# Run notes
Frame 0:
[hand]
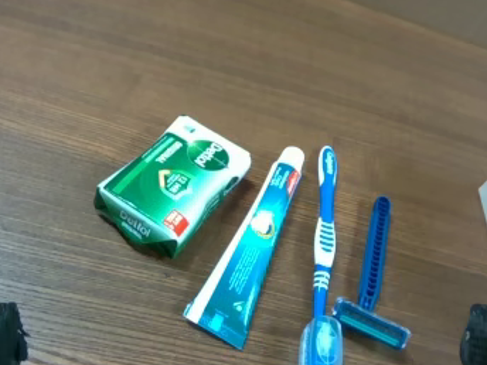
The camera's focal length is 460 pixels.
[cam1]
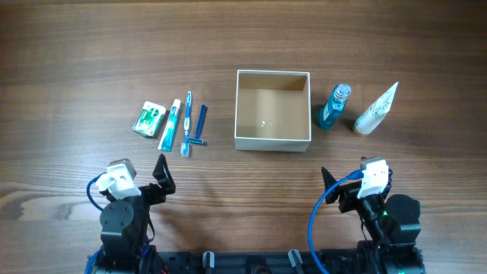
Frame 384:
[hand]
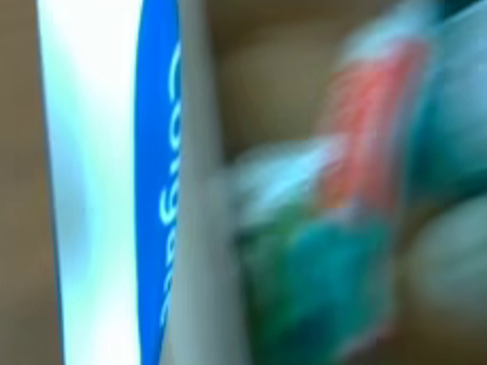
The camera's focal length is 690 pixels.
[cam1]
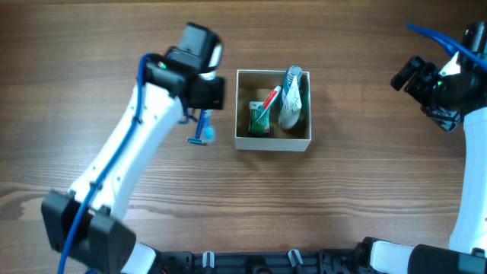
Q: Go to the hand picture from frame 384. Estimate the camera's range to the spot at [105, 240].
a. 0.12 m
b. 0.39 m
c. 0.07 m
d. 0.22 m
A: c.
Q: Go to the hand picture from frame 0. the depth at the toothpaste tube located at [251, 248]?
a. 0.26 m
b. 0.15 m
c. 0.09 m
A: a.
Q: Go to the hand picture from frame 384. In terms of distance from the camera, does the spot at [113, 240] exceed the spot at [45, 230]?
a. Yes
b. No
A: b.
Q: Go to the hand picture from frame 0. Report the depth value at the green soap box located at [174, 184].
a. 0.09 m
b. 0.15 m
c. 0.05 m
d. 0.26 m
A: d.
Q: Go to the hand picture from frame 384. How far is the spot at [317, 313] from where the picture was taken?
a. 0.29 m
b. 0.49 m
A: a.
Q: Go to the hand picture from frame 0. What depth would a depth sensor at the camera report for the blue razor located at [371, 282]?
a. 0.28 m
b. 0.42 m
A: a.
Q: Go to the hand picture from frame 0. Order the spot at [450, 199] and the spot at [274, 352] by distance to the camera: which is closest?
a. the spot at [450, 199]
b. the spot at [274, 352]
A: b.
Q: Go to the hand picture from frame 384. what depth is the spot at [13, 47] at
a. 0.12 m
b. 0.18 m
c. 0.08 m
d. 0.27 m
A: d.
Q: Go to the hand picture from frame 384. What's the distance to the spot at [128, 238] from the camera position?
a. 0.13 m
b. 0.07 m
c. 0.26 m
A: b.
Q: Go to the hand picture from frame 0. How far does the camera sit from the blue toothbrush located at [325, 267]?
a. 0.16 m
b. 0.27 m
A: b.
